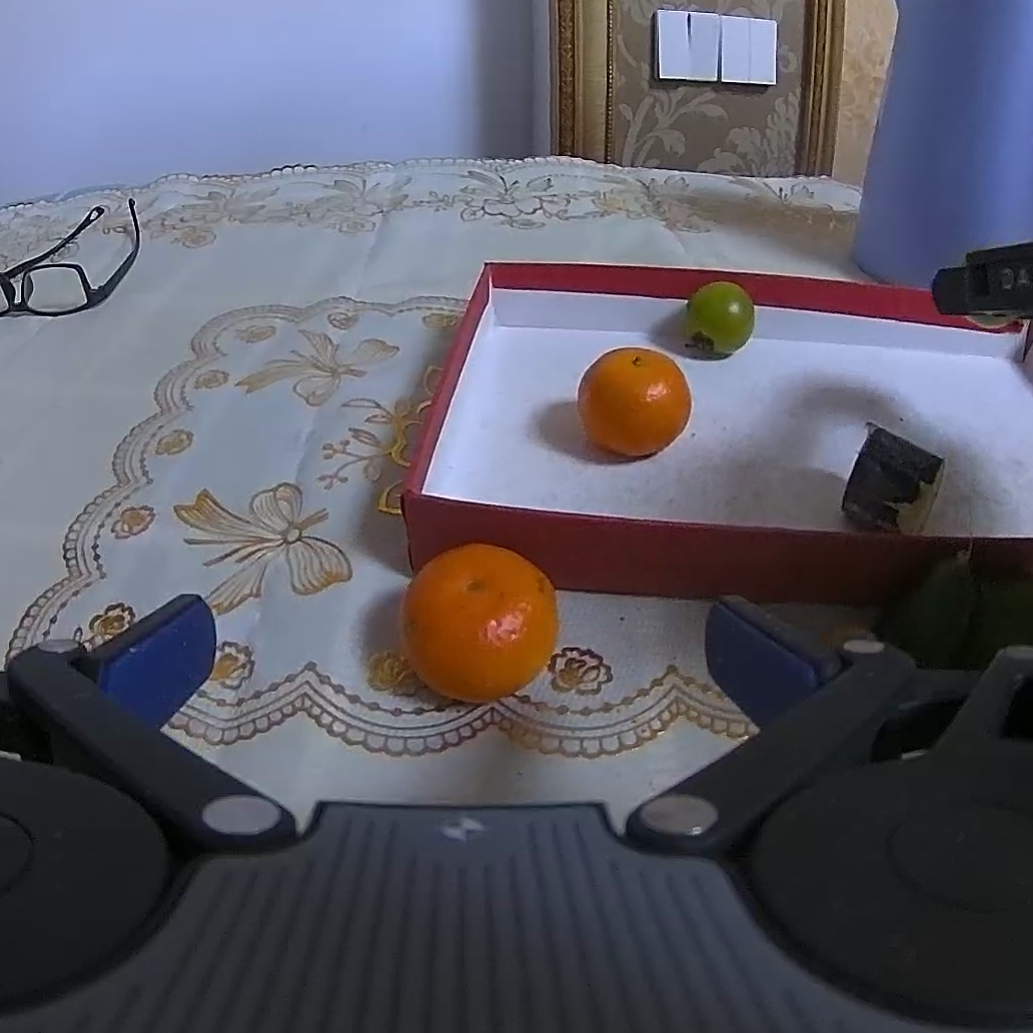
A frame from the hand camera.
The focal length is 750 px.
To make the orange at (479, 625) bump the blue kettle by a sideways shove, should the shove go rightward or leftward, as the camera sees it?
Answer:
Rightward
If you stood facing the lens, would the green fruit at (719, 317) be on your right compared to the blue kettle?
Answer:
Yes
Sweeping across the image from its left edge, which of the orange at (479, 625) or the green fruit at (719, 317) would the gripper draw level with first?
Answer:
The orange
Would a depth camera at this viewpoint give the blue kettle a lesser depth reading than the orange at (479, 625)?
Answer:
No
